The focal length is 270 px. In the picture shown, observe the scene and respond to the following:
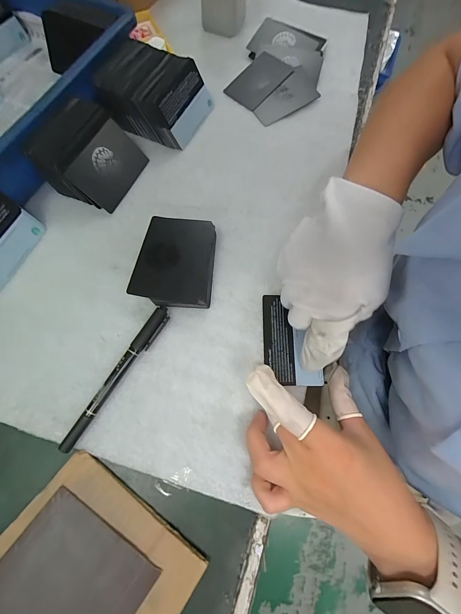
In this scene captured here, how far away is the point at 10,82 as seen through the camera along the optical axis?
0.344 meters

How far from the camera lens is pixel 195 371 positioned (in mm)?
241

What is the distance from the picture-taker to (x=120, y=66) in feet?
0.960

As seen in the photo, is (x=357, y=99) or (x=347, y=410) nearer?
(x=347, y=410)

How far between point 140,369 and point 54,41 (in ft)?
1.341

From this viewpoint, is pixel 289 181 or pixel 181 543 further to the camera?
pixel 289 181

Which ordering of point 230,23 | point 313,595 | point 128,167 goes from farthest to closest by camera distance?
point 313,595, point 230,23, point 128,167

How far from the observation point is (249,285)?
269mm

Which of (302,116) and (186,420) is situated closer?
(186,420)

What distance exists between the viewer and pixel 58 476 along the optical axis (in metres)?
0.208

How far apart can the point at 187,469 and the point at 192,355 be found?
91 mm

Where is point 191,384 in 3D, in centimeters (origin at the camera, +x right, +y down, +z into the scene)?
(-3.4, 6.9, 23.7)

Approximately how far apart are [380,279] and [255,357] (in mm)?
121

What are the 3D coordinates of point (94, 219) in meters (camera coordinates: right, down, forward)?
(-0.148, -0.095, 0.291)

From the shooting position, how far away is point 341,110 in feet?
1.132

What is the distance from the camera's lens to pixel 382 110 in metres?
0.246

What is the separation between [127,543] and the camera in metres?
0.194

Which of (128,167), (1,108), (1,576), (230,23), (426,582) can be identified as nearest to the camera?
(426,582)

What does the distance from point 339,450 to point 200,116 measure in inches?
15.07

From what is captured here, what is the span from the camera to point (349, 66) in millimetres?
375

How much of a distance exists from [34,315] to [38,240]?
82 mm

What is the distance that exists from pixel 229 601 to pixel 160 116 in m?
0.437

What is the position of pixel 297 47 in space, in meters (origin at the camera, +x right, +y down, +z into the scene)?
(0.091, -0.354, 0.365)
